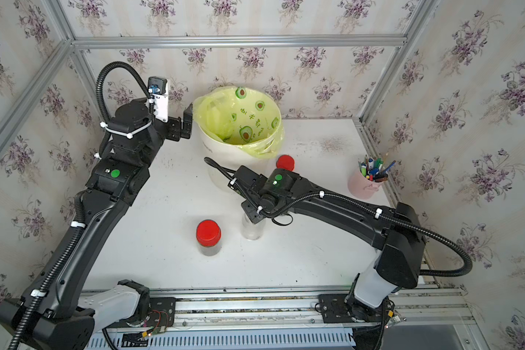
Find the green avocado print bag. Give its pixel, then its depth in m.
(250, 120), 0.957 m
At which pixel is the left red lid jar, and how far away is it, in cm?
(208, 232), 77.2 cm
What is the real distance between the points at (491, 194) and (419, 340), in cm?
42.8
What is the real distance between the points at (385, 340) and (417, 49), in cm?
92.6
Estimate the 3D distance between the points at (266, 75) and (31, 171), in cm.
88.3
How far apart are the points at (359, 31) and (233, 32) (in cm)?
45.6
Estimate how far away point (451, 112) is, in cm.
82.5
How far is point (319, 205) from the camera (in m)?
0.503
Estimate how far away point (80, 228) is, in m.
0.415
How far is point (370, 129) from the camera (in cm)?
126.0
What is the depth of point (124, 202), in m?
0.458
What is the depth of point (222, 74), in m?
1.115
